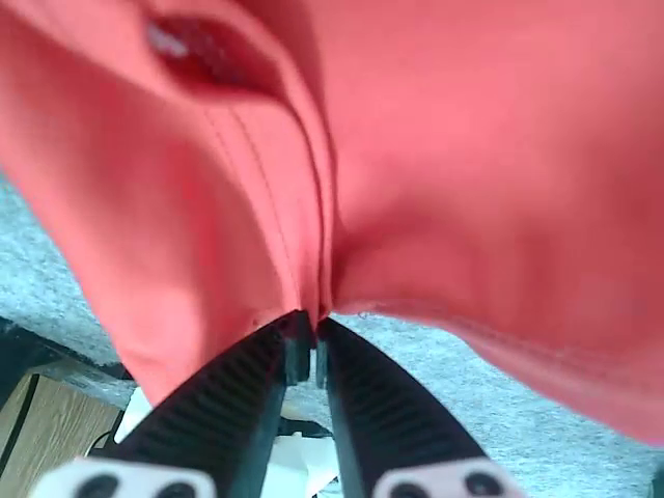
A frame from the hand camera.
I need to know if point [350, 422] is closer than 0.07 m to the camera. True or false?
false
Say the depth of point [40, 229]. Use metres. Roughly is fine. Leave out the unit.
0.14
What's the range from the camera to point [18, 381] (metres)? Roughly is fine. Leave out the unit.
0.19
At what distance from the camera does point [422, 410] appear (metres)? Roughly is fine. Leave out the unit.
0.09
